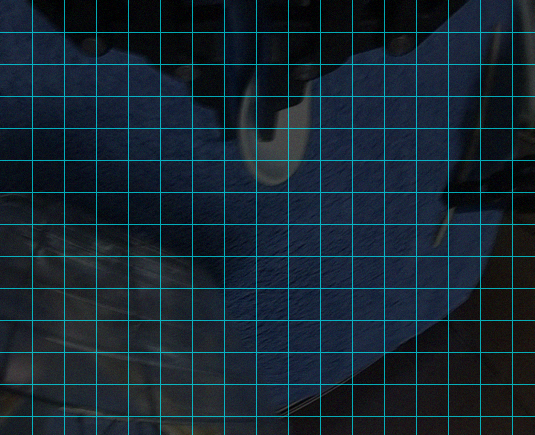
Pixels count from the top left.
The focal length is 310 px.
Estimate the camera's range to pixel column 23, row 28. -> Roughly 71 millimetres
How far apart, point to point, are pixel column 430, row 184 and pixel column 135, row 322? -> Roughly 206 millimetres
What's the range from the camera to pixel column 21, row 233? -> Roughly 85 millimetres
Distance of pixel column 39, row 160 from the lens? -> Roughly 100 millimetres
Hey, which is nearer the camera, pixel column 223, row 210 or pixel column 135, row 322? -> Pixel column 135, row 322
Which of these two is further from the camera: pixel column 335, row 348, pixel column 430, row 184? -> Pixel column 335, row 348
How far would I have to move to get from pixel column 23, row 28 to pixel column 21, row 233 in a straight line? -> Roughly 81 millimetres
